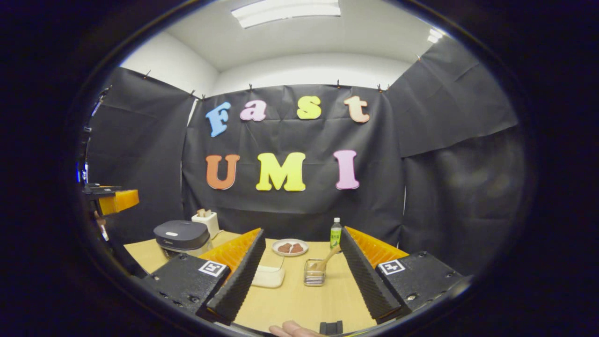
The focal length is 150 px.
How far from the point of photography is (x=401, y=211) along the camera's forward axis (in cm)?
87.9

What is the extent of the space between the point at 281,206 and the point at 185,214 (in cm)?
85.9

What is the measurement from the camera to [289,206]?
996mm

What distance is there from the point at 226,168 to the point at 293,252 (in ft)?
2.718

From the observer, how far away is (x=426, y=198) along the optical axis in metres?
0.670

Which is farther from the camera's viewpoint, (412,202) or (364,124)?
(364,124)

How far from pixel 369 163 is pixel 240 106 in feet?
3.939

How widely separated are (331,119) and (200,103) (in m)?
1.248

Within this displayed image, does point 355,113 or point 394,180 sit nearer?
point 394,180

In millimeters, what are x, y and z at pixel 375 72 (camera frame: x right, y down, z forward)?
(954, -1414, 1318)

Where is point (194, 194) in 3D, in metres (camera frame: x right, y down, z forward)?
(-0.840, 0.210, 0.981)

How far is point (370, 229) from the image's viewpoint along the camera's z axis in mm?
916

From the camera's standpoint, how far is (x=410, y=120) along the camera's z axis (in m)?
0.803

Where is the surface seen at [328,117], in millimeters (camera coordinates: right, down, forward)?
(223, -474, 1092)

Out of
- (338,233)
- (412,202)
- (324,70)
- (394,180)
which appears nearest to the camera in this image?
(338,233)

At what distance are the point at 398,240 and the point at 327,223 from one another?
600 millimetres

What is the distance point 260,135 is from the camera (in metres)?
1.108

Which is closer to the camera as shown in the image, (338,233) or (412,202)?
(338,233)

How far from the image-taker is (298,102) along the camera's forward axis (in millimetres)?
1127

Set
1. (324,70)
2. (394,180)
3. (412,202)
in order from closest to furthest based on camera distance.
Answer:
(412,202), (394,180), (324,70)

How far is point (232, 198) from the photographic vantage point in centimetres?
101.9

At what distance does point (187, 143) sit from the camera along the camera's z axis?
1.019 m

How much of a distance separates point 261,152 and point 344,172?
24.14 inches
